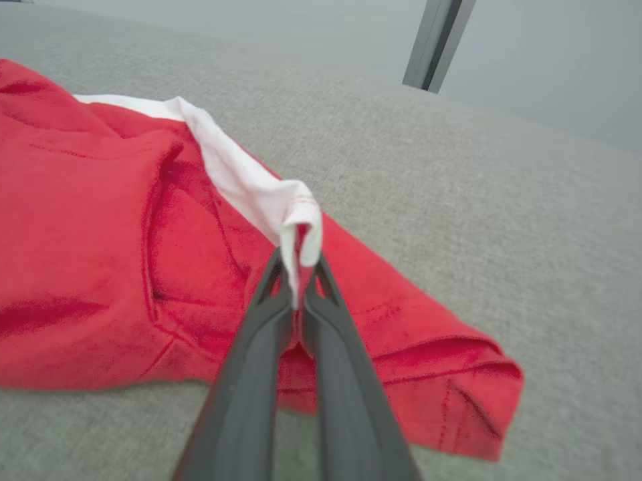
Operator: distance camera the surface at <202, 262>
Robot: 12.7 centimetres
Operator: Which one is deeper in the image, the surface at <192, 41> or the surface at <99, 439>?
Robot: The surface at <192, 41>
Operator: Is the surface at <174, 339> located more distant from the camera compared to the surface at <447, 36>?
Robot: No
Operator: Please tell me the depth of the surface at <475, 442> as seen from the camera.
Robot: 10.2 centimetres
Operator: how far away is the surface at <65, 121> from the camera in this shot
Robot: 16.5 centimetres
